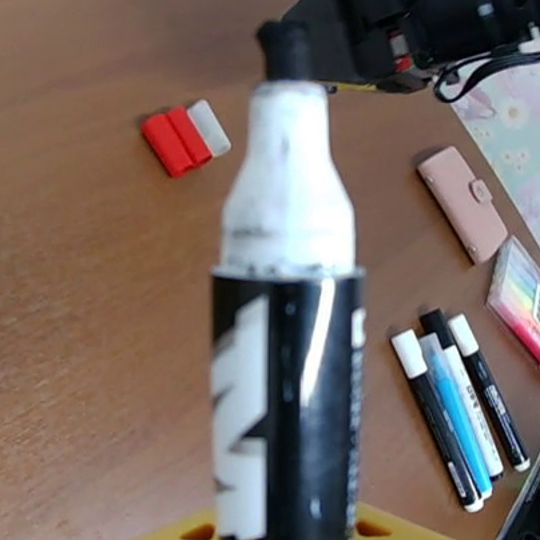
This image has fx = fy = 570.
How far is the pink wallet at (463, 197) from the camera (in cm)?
53.0
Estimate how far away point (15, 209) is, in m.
0.265
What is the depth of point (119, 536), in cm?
22.5
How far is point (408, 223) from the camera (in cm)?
46.0
